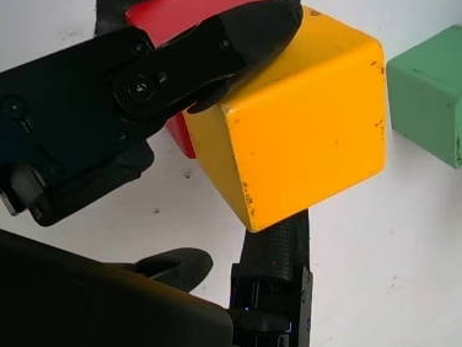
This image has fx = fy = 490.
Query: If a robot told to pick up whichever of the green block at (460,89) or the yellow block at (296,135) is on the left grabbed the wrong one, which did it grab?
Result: the green block
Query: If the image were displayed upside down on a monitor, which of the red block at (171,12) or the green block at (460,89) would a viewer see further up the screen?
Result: the green block
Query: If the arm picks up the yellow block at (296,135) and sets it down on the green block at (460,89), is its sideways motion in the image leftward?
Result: no
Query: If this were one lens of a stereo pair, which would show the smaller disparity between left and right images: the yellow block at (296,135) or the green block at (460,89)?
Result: the green block
